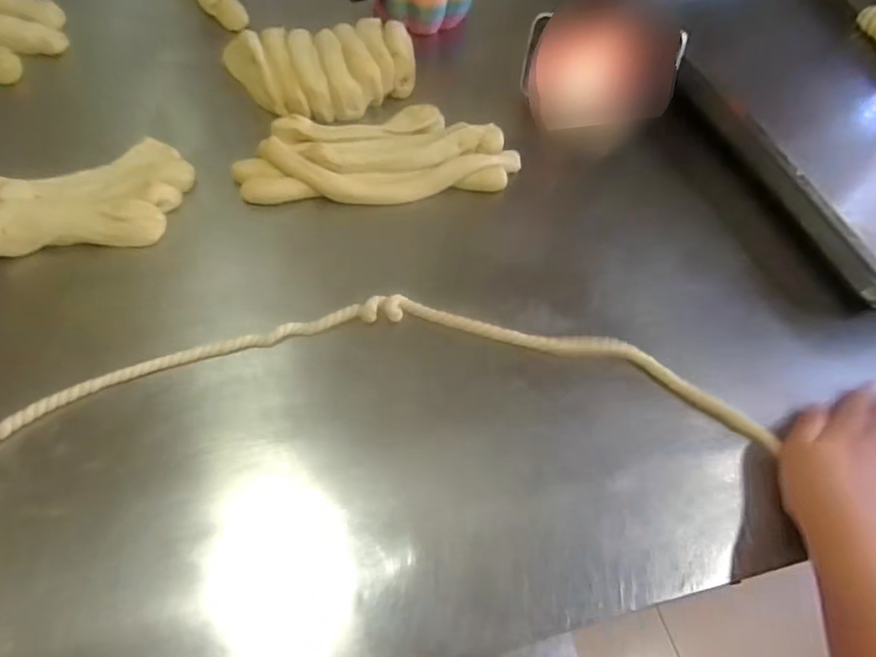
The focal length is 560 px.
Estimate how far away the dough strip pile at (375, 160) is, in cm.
54.9
